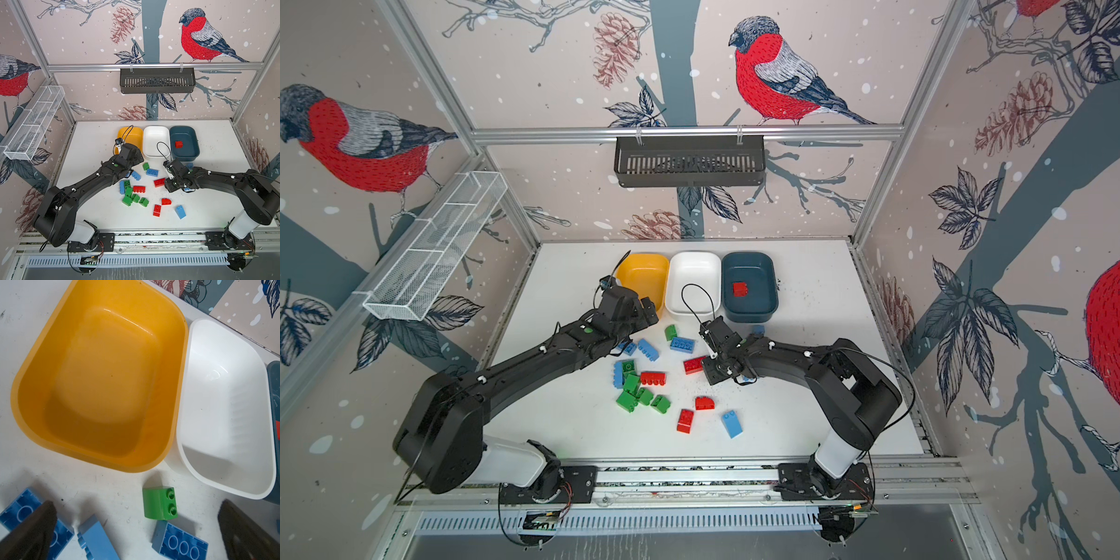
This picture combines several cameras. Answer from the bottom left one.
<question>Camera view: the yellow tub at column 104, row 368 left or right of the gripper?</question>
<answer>left</answer>
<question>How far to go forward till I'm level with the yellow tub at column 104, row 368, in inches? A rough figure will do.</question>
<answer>8 in</answer>
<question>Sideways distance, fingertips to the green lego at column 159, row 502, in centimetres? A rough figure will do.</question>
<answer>3 cm to the right</answer>
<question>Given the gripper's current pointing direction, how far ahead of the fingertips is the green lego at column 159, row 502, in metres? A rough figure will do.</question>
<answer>0.08 m</answer>
